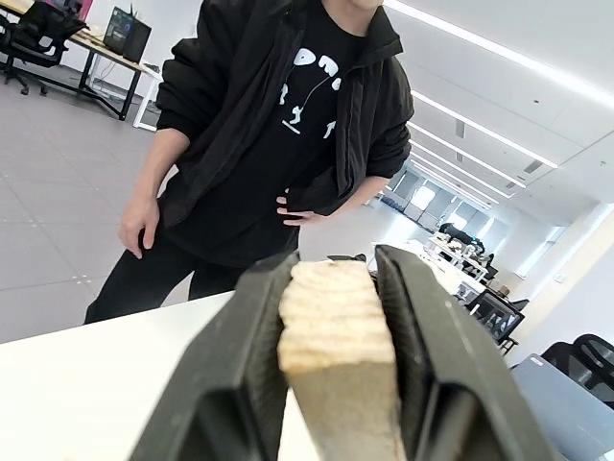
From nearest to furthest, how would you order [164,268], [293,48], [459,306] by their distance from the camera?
[459,306]
[293,48]
[164,268]

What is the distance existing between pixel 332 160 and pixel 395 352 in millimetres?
669

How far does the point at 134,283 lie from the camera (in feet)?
2.466

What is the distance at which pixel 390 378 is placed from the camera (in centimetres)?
6.3

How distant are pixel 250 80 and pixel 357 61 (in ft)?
0.719

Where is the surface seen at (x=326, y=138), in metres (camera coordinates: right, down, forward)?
(0.004, -0.243, 0.659)

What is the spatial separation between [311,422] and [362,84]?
2.207ft

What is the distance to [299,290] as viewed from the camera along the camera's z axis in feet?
0.257

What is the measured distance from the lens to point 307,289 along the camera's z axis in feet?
0.258

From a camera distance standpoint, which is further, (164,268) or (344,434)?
(164,268)

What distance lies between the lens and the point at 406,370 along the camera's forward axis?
0.061 meters

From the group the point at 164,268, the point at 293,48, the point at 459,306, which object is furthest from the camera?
the point at 164,268

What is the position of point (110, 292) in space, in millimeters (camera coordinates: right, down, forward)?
(-568, 124, 771)

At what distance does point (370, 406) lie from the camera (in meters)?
0.067

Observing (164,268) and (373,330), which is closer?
(373,330)

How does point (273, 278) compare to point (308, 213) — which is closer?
point (273, 278)

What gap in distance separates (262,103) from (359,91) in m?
0.206

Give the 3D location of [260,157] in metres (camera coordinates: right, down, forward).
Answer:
(-0.142, -0.196, 0.640)

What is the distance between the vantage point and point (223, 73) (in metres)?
0.591

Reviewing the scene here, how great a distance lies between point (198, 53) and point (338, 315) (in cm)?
69.5

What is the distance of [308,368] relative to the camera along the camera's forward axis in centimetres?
6.3

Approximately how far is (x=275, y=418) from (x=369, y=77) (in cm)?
70.0

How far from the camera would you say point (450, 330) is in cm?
5.8
